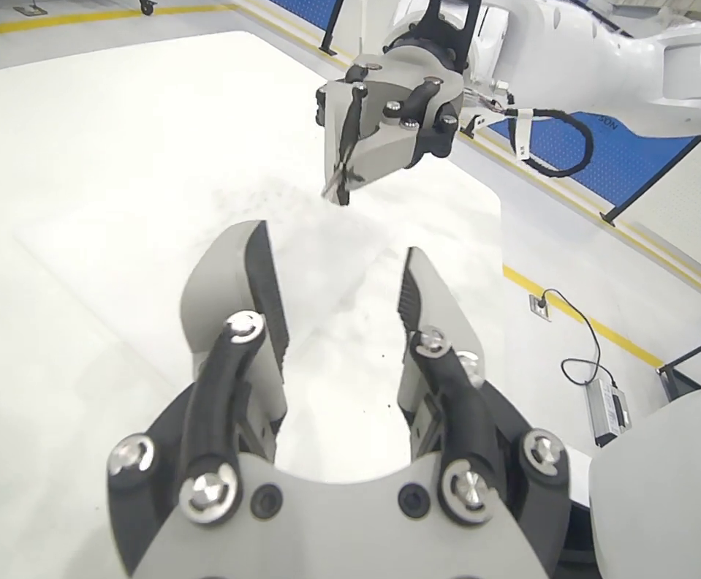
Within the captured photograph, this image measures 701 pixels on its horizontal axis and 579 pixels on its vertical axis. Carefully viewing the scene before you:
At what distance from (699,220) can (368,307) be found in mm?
4124

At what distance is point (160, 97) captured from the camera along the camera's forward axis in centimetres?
37.7

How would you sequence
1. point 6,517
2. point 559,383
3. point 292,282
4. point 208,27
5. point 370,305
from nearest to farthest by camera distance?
point 6,517, point 292,282, point 370,305, point 559,383, point 208,27

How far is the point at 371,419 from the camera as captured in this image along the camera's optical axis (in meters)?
0.272

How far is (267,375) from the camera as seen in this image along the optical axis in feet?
0.306

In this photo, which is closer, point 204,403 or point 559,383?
point 204,403

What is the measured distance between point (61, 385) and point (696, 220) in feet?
14.247

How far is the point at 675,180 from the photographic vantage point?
2.787 m

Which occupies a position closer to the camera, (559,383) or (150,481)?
(150,481)

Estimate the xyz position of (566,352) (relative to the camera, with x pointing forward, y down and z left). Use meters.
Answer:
(1.708, 0.310, -1.059)

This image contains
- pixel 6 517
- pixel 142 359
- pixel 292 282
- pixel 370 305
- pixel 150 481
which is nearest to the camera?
pixel 150 481

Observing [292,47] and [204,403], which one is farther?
[292,47]

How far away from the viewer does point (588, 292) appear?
7.099ft

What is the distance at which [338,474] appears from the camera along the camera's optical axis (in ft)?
0.781

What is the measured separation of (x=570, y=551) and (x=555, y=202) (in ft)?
9.278

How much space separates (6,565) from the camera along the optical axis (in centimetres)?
14.7

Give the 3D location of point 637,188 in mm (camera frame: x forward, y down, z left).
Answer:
(2911, -876, -2532)

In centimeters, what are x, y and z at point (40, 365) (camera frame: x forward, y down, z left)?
(19.5, 4.4, 17.8)

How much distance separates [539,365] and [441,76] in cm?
163.8

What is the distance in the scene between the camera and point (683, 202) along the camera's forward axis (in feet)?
9.446

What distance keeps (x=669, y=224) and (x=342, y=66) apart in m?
3.314

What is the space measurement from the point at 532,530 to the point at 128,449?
3.26 inches

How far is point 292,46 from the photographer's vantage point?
8.628 feet
